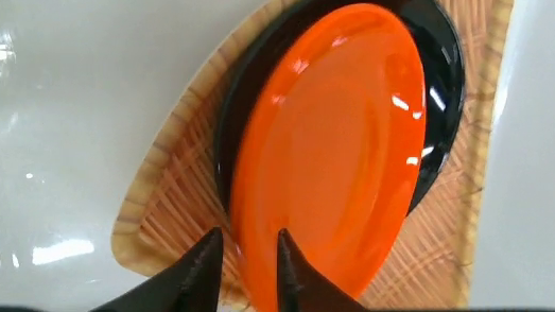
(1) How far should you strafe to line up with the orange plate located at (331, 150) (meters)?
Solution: 0.037 meters to the right
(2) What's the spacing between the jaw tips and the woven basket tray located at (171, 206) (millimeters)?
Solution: 48 millimeters
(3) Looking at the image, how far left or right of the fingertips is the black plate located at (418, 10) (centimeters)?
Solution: 7.8 centimeters to the right
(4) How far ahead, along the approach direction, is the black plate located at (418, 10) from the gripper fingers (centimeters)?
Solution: 10.7 centimeters
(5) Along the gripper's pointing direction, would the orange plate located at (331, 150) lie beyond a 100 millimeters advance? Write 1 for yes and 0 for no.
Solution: 0
